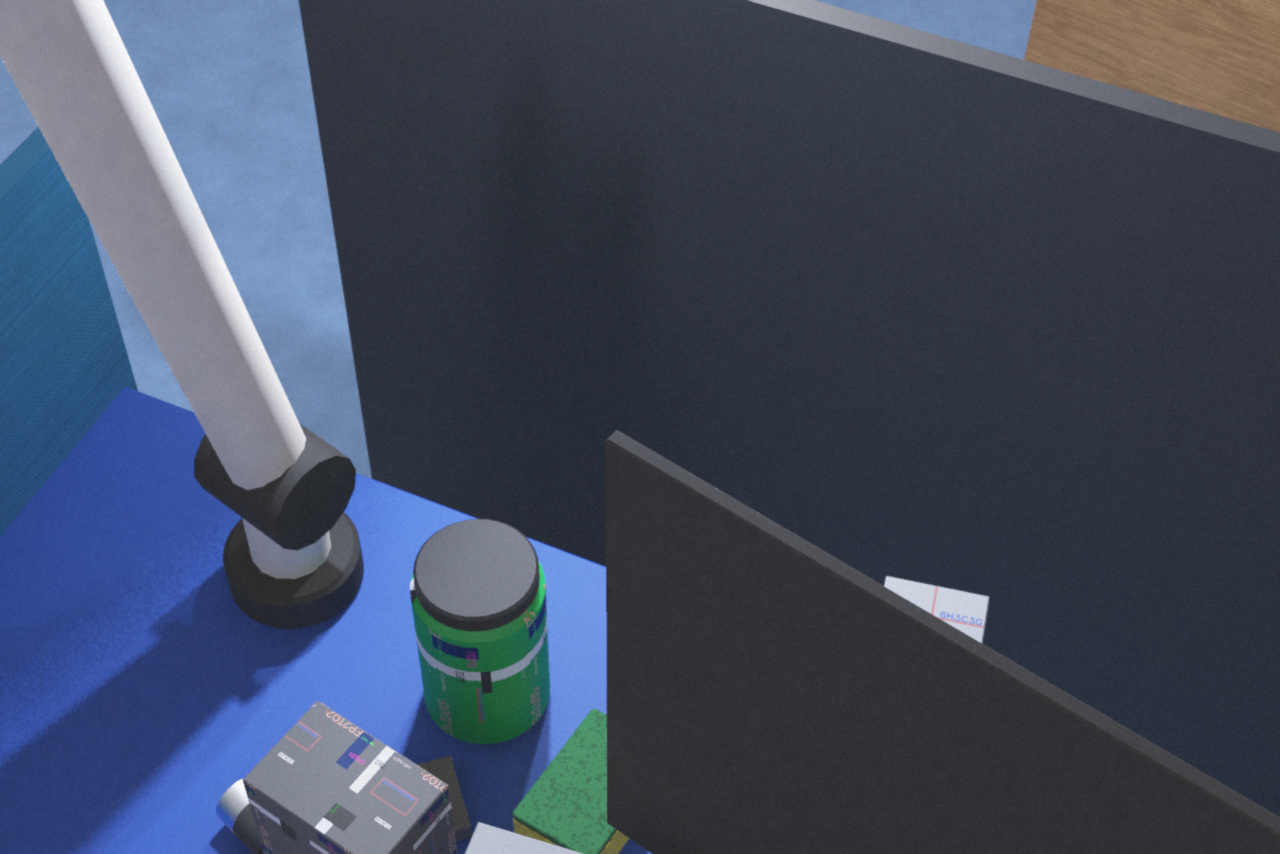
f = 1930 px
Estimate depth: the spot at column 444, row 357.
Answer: 182 centimeters
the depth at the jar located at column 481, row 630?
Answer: 117 centimeters
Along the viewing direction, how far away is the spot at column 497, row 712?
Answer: 124 centimeters
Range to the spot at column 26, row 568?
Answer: 136 centimeters
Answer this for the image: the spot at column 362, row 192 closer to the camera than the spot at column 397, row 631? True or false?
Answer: false
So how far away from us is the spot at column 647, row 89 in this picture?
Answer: 147 centimeters
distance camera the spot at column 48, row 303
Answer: 134 centimeters
